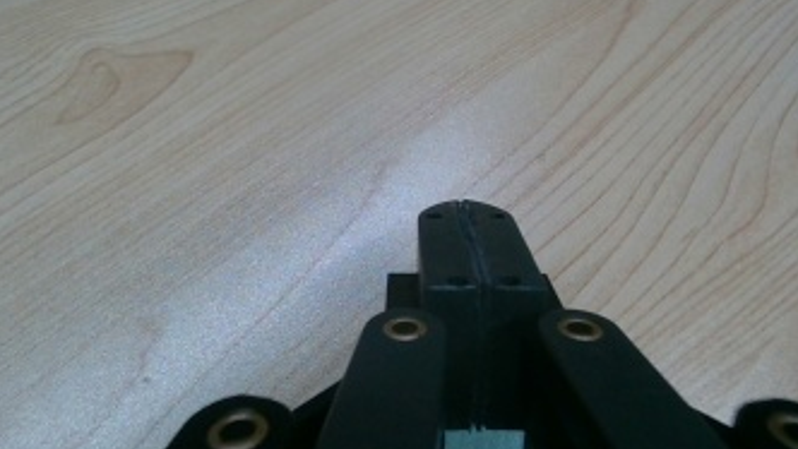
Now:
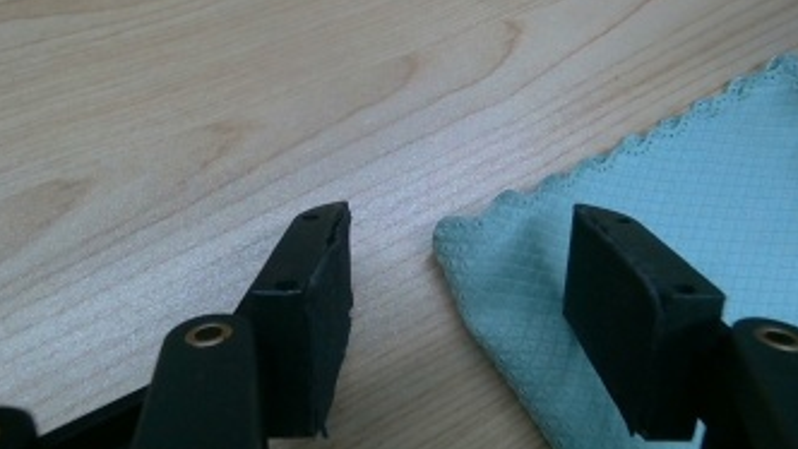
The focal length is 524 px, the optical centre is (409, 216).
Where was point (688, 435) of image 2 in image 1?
on the gripper
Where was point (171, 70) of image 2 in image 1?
out of view
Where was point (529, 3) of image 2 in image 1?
[178, 279]
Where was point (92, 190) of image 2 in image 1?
out of view
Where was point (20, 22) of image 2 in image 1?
out of view
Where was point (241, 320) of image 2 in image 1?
on the gripper
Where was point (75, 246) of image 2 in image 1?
out of view
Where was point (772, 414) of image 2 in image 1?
on the gripper
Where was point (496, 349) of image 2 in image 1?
out of view
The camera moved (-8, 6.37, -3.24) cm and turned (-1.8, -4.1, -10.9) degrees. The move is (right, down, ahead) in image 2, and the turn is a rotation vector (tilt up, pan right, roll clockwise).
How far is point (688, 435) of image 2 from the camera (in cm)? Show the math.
In image 1: it moves with the camera, so can't triangulate
Estimated depth ≈ 7.1 cm
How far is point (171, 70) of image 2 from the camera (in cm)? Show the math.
In image 1: out of view, so can't triangulate
Estimated depth ≈ 12.7 cm
